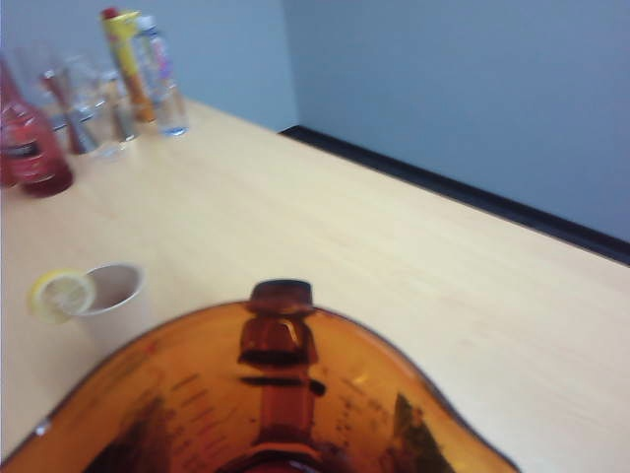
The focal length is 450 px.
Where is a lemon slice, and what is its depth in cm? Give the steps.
Location: (64, 293)
Opposite edges: (49, 272), (71, 315)
Span in the image = √((71 − 49)² + (315 − 272)²) = 48 px
Actual span ≈ 4.6 cm
Distance = focal length × actual span / span in the image = 450 × 4.6 / 48 = 43.1 cm
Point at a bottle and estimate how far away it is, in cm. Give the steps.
Location: (150, 44)
Opposite edges: (142, 80), (172, 71)
Span in the image = √((172 − 142)² + (80 − 71)²) = 31 px
Actual span ≈ 6.5 cm
Distance = focal length × actual span / span in the image = 450 × 6.5 / 31 = 94.4 cm
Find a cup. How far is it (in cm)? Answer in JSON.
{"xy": [116, 317], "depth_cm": 42.1}
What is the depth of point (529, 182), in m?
1.671
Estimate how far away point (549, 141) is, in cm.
154.1
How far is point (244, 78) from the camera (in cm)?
248.5
